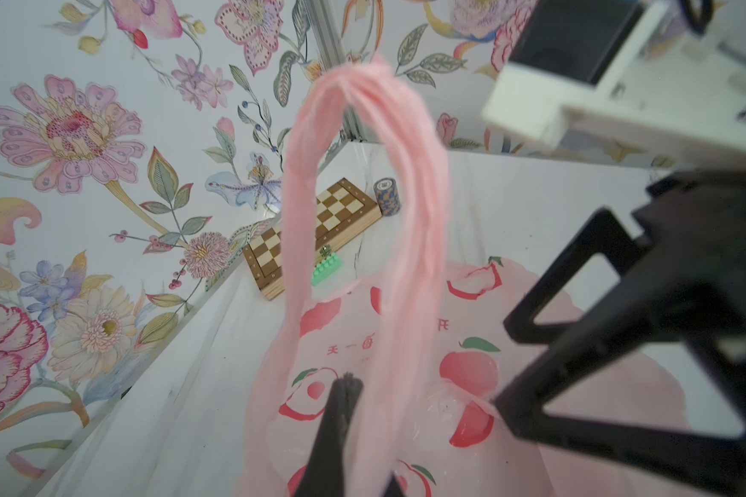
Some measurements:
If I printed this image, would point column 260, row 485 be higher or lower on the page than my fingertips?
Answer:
lower
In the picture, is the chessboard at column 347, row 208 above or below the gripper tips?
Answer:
above
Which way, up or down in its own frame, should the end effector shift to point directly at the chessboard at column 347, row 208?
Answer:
down
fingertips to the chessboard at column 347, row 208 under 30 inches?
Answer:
yes
